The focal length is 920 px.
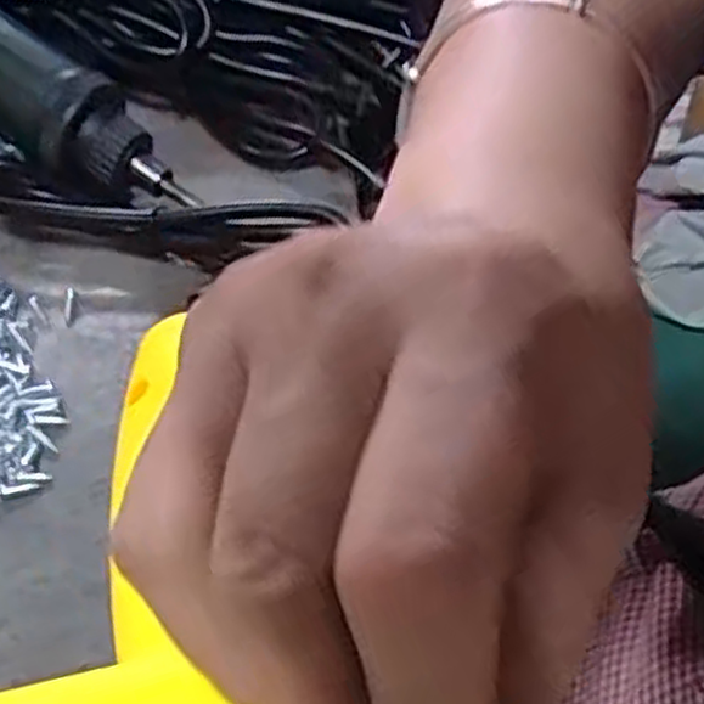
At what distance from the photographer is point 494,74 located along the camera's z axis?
0.824 ft

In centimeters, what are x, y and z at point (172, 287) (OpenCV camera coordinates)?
(-6.9, -2.3, 35.3)

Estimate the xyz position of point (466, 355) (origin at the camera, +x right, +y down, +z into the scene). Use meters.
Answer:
(0.014, 0.001, 0.116)

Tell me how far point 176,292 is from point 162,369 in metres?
0.132

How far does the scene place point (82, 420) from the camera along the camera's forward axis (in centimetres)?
29.7

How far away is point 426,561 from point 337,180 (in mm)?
319

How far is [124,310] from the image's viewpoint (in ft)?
1.120

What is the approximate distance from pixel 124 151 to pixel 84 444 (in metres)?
0.138

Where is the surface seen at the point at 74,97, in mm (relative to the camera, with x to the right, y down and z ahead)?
(-109, -96, 375)

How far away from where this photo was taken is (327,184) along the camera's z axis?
1.334ft

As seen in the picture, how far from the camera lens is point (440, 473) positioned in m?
0.105

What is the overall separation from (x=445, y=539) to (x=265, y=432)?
3.1cm

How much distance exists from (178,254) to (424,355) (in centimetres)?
25.4

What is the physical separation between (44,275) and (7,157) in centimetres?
6.5

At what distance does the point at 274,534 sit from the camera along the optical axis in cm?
11.4

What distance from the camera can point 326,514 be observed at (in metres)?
0.115

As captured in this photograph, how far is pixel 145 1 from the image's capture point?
0.442 m

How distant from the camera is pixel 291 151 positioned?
41.6 cm
